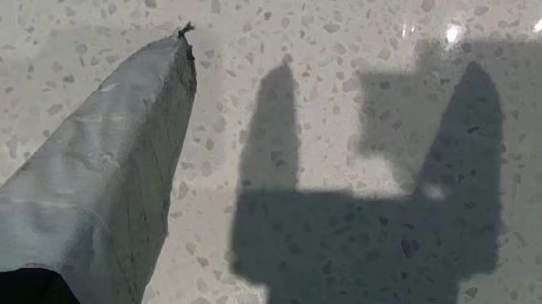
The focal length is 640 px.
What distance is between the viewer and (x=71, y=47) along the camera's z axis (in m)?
0.218

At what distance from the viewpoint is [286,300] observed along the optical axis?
0.634 feet

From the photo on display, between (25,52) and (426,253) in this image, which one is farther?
(25,52)

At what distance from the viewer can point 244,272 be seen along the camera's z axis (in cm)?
19.6

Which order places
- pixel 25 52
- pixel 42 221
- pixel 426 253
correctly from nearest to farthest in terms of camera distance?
pixel 42 221 < pixel 426 253 < pixel 25 52

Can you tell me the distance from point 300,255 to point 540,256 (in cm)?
7.2

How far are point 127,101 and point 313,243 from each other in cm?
9.7

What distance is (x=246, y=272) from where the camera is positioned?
0.644ft

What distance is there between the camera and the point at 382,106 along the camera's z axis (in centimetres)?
20.0

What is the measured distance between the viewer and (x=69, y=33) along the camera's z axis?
22.0cm

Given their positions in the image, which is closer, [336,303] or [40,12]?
[336,303]

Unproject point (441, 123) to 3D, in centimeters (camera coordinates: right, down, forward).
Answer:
(5.4, -0.9, 19.6)

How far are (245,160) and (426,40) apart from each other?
0.069 m

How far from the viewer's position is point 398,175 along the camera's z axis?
0.195m

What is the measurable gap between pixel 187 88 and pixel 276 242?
0.079 m

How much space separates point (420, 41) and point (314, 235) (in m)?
0.070

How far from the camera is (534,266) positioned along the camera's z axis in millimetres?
184

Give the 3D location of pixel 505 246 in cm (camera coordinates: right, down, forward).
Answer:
(7.1, 2.9, 18.6)

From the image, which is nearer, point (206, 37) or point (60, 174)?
point (60, 174)

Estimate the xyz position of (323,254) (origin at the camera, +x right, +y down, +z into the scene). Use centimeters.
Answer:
(1.7, 3.1, 19.4)

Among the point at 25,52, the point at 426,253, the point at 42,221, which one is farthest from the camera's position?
the point at 25,52

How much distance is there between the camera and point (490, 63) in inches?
7.77

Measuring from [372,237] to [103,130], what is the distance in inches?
4.21
